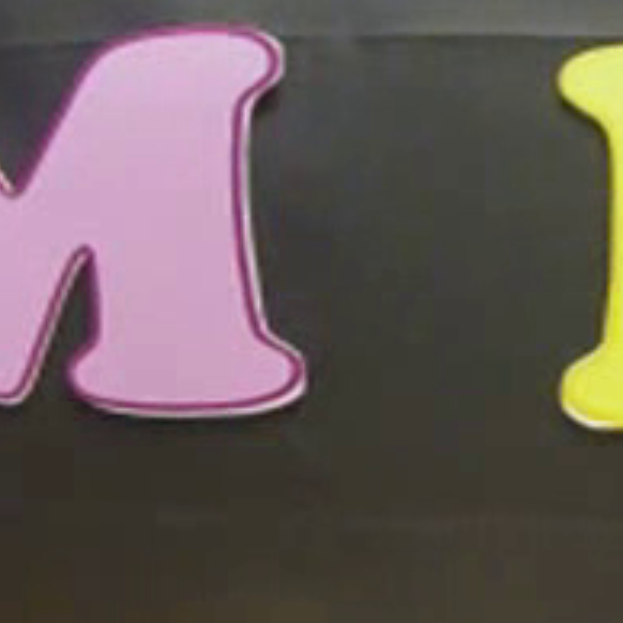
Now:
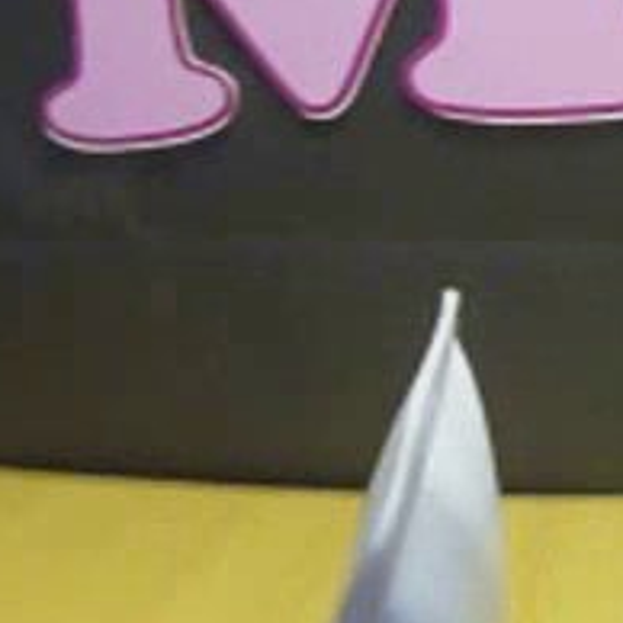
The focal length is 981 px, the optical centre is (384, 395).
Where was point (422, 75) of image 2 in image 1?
[81, 373]
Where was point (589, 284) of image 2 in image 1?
[237, 542]
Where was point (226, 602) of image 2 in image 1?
out of view
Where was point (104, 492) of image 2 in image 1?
out of view
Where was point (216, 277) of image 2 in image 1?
out of view
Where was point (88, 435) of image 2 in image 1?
out of view
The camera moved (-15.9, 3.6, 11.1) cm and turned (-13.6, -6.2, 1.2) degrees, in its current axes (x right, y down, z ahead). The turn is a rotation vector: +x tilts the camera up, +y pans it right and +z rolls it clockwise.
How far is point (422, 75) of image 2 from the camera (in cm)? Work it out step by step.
Same point in image 1: (81, 373)
Lens distortion: too large to triangulate
Estimated depth ~ 51.7 cm
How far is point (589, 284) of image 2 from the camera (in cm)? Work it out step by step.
Same point in image 1: (237, 542)
Lens distortion: too large to triangulate
Estimated depth ~ 57.0 cm
